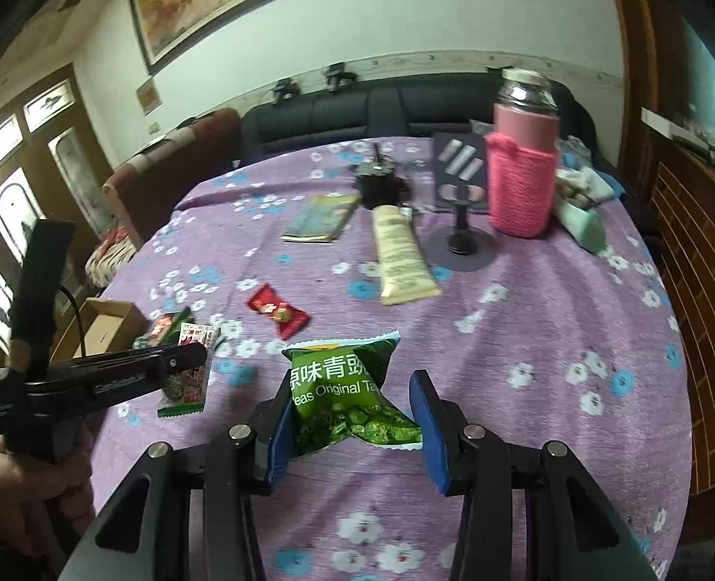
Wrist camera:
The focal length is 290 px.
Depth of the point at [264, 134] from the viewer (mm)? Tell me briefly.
In camera coordinates, the point at [264, 134] has a depth of 1370 mm.

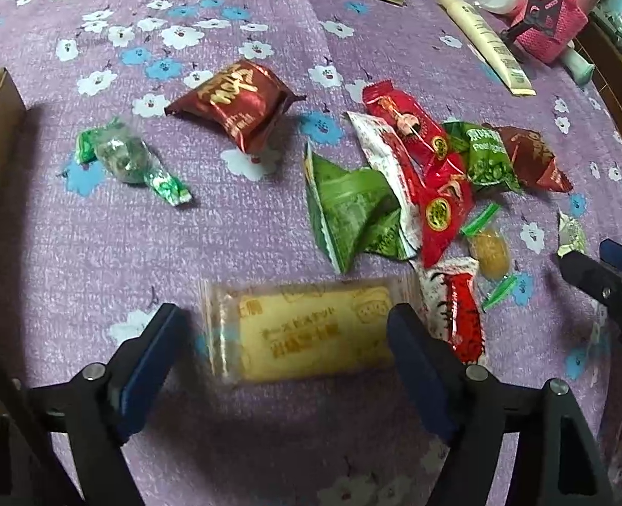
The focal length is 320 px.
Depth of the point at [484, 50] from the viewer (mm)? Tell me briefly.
In camera coordinates, the point at [484, 50] has a depth of 225 mm.

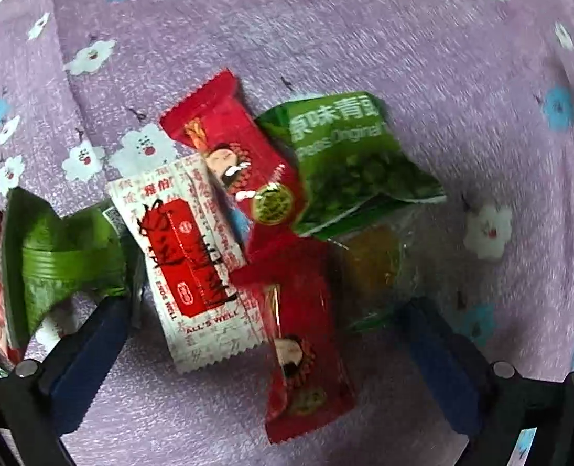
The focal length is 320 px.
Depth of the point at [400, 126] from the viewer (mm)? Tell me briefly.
In camera coordinates, the point at [400, 126] has a depth of 121 mm.

